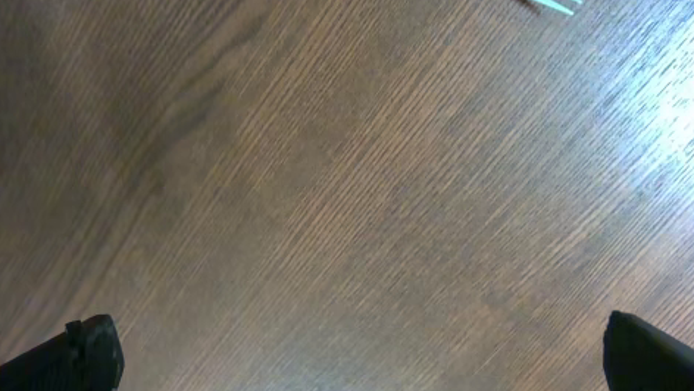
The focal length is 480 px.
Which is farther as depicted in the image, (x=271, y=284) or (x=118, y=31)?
(x=271, y=284)

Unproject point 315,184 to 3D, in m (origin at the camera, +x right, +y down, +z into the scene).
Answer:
(-0.016, -0.006, 0.241)

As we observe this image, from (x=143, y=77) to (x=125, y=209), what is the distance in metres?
0.071

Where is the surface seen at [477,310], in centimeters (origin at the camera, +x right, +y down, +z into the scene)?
(6.9, 6.1, 25.7)

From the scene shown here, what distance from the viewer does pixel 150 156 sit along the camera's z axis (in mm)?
242

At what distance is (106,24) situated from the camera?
22.3 cm

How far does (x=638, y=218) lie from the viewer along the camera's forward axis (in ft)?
0.770

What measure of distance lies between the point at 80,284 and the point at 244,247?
0.099 meters

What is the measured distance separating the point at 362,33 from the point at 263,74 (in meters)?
0.051

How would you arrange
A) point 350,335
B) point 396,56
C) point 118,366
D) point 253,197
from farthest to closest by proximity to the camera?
point 350,335
point 253,197
point 396,56
point 118,366

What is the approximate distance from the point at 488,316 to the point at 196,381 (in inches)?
6.73

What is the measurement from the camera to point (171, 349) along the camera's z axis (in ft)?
0.912

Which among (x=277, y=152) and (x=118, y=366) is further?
(x=277, y=152)

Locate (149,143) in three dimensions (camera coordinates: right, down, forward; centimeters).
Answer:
(-10.0, -2.6, 24.0)

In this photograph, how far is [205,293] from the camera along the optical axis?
0.265 m

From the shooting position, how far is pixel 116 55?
0.745 feet

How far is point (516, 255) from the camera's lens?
0.804ft

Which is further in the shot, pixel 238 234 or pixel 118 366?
pixel 238 234

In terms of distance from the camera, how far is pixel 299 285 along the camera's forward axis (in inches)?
10.21

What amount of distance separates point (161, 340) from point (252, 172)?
11.6cm

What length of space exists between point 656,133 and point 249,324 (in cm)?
22.9

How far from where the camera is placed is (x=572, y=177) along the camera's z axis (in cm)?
23.0

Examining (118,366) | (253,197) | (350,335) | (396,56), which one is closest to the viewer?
(118,366)
